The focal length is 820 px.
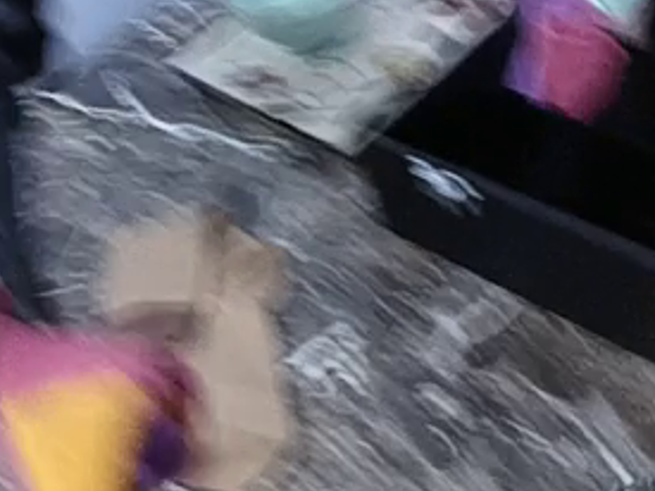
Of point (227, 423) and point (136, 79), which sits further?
point (136, 79)

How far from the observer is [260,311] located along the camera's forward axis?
466 millimetres

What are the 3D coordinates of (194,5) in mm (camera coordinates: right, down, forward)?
(-126, -227, 744)

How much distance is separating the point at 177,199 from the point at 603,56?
29.6 cm

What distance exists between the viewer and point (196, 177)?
1.856 feet

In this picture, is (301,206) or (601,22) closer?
(601,22)

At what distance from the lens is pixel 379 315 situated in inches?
17.55

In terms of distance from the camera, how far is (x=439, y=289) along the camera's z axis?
1.470 ft

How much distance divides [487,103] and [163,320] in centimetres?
23.1

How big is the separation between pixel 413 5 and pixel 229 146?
18.9 cm

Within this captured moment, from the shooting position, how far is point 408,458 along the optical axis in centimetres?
38.3

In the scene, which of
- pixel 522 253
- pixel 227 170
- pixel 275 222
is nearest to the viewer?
pixel 522 253

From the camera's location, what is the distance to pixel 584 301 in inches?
15.28

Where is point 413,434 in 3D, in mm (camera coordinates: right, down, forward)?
(42, 93, 391)

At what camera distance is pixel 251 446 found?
405 mm

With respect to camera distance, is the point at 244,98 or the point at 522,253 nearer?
the point at 522,253

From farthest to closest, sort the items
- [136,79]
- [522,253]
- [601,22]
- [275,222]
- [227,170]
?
[136,79], [227,170], [275,222], [601,22], [522,253]

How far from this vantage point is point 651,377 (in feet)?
1.234

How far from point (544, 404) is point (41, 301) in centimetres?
26.5

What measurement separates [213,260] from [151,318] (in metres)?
0.053

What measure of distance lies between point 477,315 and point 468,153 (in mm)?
102

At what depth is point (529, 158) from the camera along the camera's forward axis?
43.8 centimetres

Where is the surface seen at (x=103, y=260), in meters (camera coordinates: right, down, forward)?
(-0.149, 0.012, 0.531)
